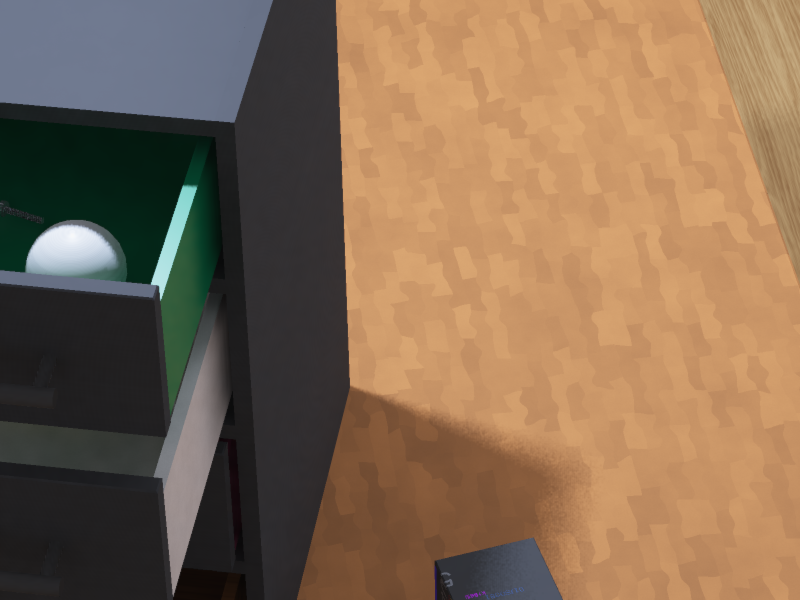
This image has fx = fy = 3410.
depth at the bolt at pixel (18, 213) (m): 2.0
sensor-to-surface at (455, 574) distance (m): 2.2
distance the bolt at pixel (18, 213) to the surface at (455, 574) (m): 0.4
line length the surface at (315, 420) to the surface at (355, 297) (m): 0.2
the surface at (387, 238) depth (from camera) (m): 2.5
